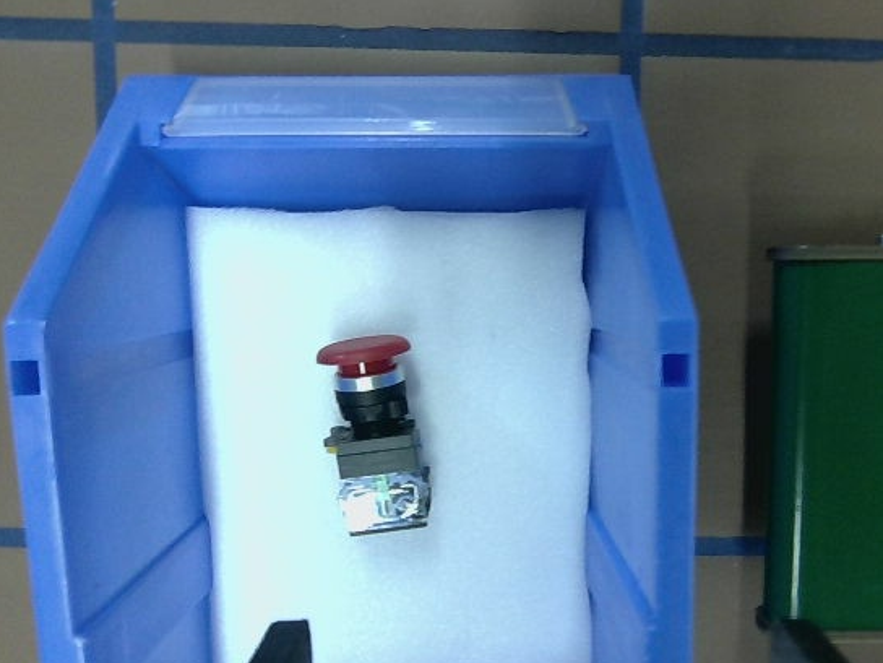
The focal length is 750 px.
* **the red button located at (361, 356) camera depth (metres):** 0.29
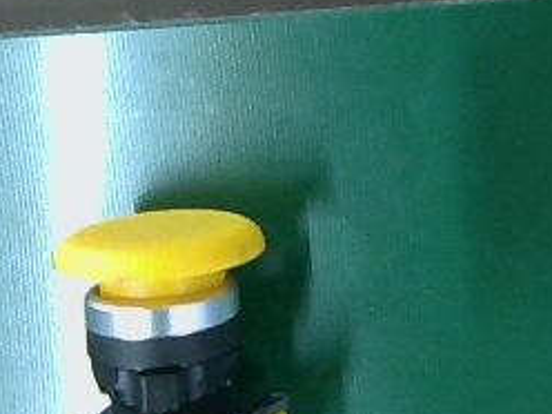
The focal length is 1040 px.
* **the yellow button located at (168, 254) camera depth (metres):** 0.20
